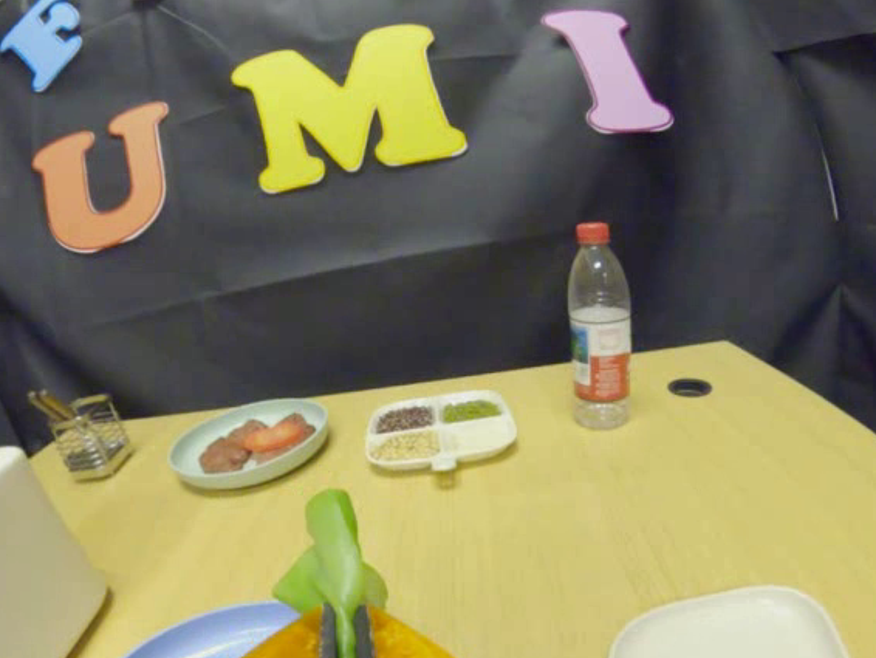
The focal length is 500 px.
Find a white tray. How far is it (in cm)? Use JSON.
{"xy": [472, 440], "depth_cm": 50.0}
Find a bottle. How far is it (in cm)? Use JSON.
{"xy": [596, 285], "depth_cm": 43.4}
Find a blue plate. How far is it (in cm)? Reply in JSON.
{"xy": [219, 637], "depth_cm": 27.9}
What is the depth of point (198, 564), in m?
0.398
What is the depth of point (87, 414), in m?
0.584
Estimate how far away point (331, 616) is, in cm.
12.7
